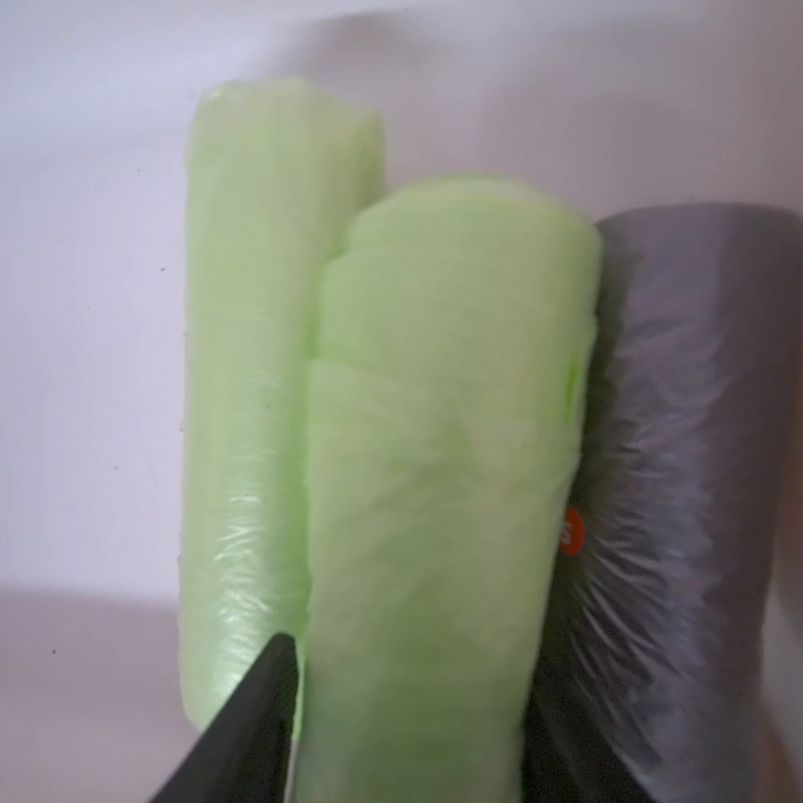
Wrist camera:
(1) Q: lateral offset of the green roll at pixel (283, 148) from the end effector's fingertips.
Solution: 22 millimeters left
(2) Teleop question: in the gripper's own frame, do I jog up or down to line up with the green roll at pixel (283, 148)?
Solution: up
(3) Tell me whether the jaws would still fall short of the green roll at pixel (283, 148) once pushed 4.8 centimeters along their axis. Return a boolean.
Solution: false
